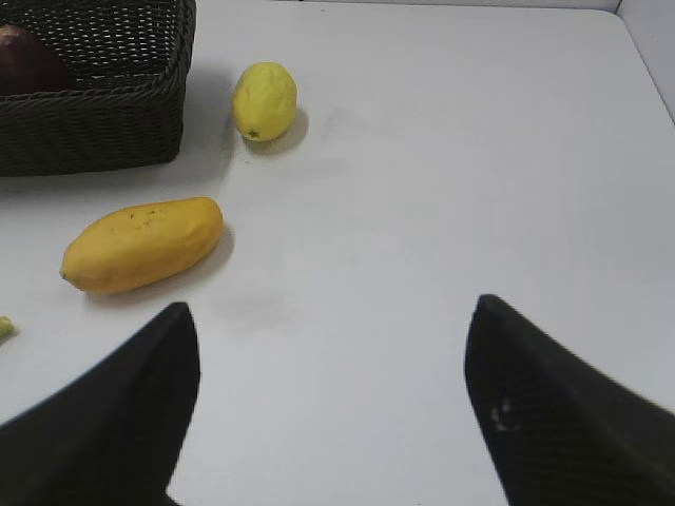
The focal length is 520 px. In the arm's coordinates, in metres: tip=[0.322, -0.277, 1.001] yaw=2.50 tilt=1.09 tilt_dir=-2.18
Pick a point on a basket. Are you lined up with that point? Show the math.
Basket: at (105, 116)
Spot straight below the gripper: below the picture
Gap right in the picture: about -0.187 m
Gap up in the picture: about 0.280 m
Picture right, in the arm's axes = (cos(yaw), sin(yaw)) = (cos(2.50), sin(2.50)) = (-0.801, 0.598)
Picture up, in the arm's axes = (-sin(yaw), cos(yaw)) = (-0.598, -0.801)
Move = gap right * picture right + gap up * picture up = -0.187 * (-0.801, 0.598) + 0.280 * (-0.598, -0.801) = (-0.018, -0.336) m
New position = tip + move = (0.322, -0.277) + (-0.018, -0.336) = (0.304, -0.613) m
Distance to move = sqrt((-0.018)^2 + (-0.336)^2) = 0.336 m
Lined up (within 0.02 m)? 0.336 >= 0.02, so no
